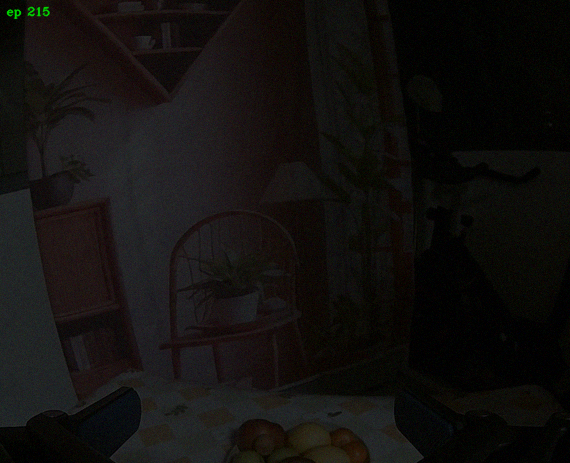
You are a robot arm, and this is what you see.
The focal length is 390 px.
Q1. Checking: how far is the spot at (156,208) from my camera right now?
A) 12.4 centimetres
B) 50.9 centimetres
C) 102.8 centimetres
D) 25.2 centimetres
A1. C

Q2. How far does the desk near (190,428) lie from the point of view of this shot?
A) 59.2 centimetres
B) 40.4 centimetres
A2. A

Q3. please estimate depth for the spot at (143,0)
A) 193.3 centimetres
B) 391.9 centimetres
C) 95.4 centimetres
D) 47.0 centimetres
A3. C

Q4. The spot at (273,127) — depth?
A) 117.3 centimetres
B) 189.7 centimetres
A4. A

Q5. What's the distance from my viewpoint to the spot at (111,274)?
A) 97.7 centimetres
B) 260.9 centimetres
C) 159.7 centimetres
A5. A

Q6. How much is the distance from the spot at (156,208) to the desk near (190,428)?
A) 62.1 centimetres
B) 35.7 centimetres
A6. A

